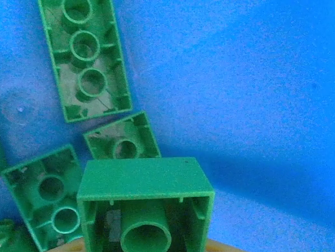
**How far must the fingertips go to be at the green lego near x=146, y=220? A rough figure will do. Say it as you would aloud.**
Three centimetres

